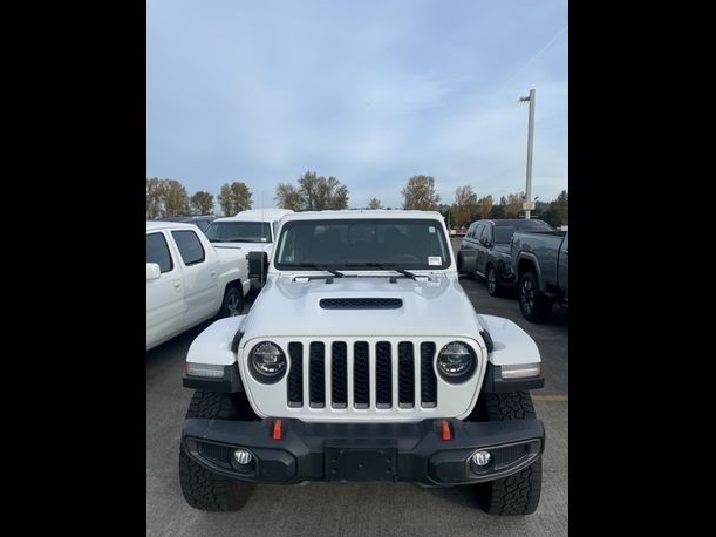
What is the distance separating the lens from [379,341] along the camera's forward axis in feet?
7.44

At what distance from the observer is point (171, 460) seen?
10.4 ft

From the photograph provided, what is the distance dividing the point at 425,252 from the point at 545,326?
411 cm

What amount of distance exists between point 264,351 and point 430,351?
0.90m

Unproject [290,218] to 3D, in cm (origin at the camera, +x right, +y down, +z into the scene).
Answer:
(-60, -44, 378)

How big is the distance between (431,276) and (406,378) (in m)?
1.27

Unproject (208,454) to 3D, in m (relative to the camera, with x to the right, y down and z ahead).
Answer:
(-0.78, 0.97, 2.24)

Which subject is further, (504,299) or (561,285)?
(504,299)

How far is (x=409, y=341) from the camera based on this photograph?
7.46ft

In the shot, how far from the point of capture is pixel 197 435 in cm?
223

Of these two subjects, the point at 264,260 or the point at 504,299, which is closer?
the point at 264,260

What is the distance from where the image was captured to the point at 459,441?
7.02 feet

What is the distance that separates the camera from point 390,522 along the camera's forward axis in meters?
2.52

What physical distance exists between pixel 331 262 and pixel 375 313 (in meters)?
1.20

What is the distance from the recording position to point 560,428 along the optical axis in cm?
357

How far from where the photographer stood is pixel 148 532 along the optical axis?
2.50m

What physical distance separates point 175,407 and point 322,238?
212cm

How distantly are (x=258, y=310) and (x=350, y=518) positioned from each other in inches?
53.5

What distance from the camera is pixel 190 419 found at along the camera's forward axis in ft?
7.76

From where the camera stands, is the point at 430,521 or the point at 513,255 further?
the point at 513,255

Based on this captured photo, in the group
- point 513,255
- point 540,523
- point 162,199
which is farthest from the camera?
point 162,199

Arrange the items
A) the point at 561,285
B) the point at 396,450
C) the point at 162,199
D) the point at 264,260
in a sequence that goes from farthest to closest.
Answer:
the point at 162,199
the point at 561,285
the point at 264,260
the point at 396,450

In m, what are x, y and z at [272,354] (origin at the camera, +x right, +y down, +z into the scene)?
(-0.47, 0.47, 2.34)
